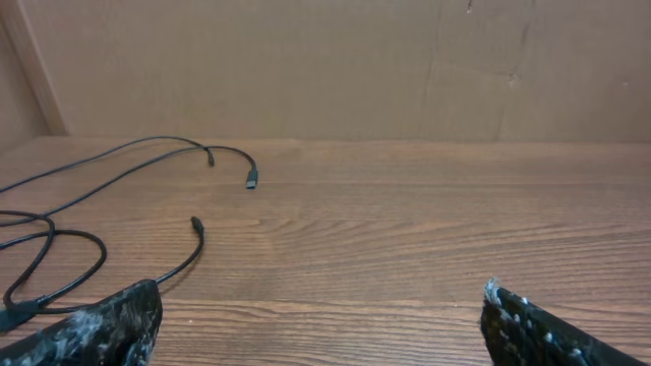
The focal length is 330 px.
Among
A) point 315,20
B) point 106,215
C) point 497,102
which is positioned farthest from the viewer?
point 497,102

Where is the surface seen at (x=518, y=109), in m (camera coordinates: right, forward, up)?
(0.341, 0.584, 0.134)

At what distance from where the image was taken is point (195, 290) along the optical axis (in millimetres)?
309

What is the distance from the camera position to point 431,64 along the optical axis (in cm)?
55.2

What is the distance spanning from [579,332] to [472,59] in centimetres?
56.9

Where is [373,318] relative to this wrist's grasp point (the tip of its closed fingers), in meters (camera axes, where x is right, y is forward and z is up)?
(0.041, 0.189, -0.082)

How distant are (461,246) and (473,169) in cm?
20.0

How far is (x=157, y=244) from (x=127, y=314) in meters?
0.319

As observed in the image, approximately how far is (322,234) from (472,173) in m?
0.275

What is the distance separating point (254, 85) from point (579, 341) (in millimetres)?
574

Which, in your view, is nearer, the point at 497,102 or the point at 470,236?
the point at 470,236

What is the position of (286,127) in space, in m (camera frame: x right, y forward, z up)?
(-0.075, 0.609, 0.104)

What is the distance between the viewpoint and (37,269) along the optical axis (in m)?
0.330

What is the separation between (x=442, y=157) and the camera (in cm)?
56.0

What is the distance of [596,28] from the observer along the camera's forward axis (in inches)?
20.57

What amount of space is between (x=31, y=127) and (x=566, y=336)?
811 millimetres

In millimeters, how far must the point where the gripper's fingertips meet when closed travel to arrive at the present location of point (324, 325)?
202

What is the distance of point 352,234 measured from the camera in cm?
38.2

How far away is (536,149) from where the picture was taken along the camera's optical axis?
587mm

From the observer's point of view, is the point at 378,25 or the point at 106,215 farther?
the point at 378,25

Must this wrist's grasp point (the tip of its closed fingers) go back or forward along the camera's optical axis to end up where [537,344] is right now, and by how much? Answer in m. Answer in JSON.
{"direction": "back", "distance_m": 0.023}

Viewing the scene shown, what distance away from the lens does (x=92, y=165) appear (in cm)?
52.6

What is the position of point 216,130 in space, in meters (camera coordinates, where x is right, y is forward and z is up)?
(-0.206, 0.613, 0.100)

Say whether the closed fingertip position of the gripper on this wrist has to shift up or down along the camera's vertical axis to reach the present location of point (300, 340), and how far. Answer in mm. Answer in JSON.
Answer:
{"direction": "down", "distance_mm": 92}

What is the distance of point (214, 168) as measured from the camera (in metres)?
0.518

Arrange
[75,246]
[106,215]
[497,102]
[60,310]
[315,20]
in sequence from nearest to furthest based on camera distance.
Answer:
[60,310] < [75,246] < [106,215] < [315,20] < [497,102]

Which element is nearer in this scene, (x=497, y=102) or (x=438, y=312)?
(x=438, y=312)
